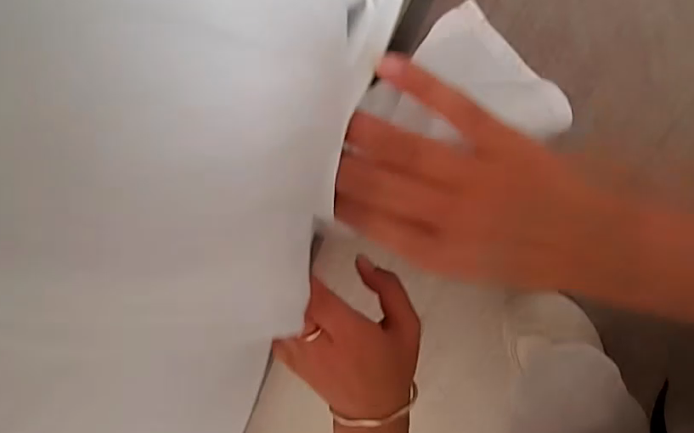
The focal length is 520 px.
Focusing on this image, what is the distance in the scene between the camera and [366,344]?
11.88 inches

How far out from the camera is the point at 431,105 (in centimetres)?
20.3

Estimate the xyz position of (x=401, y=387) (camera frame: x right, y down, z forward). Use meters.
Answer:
(0.035, 0.114, 0.334)

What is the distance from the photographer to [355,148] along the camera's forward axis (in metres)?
0.216

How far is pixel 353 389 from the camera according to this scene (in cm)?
31.1

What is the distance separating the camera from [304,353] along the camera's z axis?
0.305 m

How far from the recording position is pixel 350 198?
0.222 meters

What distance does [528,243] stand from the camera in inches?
8.34

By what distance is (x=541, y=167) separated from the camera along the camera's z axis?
0.689ft

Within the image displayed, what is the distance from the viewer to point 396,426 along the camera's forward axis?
349 mm

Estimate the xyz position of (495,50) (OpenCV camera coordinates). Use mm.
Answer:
(74, -85, 247)
